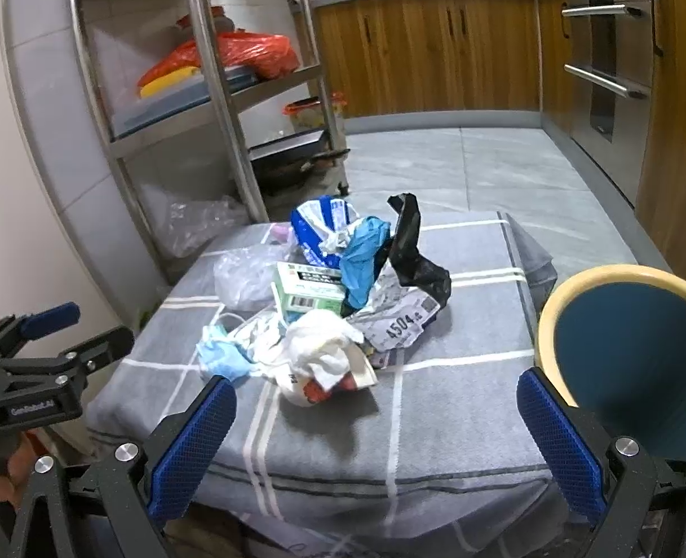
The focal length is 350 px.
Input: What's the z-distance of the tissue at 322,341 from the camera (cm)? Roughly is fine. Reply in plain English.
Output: From the lens, the tissue at 322,341 is about 27 cm away.
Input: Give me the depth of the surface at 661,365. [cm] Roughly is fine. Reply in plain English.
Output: Measured from the camera, the surface at 661,365 is 29 cm away.
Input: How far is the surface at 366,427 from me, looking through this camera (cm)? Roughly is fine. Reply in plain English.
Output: The camera's distance to the surface at 366,427 comes out to 28 cm.
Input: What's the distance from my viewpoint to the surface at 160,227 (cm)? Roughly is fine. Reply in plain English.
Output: Measured from the camera, the surface at 160,227 is 81 cm away.
